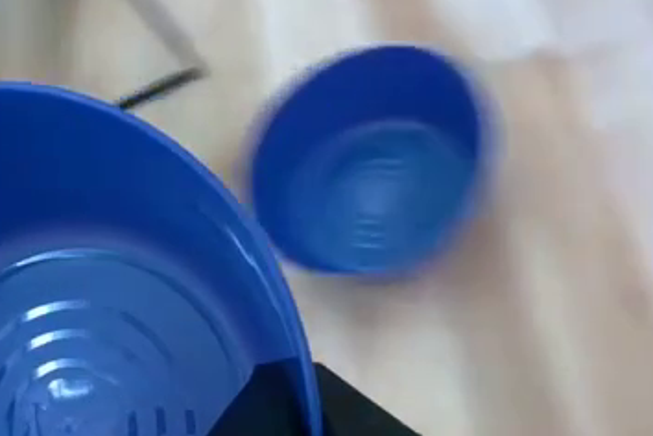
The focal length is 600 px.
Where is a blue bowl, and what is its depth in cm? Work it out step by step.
Pixel: (371, 148)
Opposite edges: (369, 48), (369, 272)
Size in pixels = 272 - 48 = 224 px
True size: about 11.2 cm
Distance from the camera = focal length * true size / size in pixels = 600 * 11.2 / 224 = 30.0 cm
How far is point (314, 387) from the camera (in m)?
0.085
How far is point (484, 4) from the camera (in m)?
0.326
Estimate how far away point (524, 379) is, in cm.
25.8
